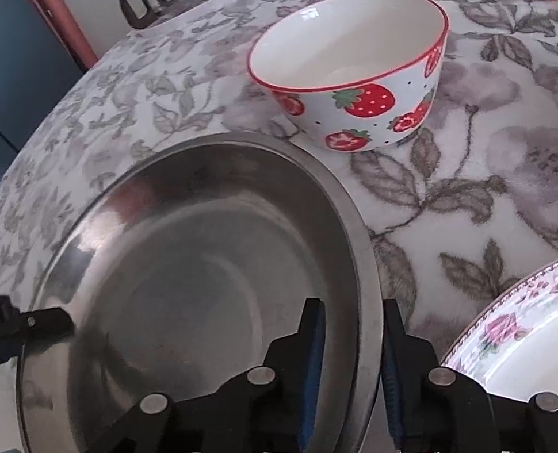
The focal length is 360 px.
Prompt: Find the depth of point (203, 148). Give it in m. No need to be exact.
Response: Around 0.19 metres.

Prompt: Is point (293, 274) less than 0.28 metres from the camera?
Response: Yes.

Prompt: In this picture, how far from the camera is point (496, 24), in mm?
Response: I'd say 211 millimetres.

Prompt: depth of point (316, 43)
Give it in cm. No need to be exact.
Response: I'd say 22 centimetres.

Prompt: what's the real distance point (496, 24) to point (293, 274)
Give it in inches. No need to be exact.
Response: Best guess: 10 inches.

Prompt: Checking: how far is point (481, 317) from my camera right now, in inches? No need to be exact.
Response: 4 inches or so.

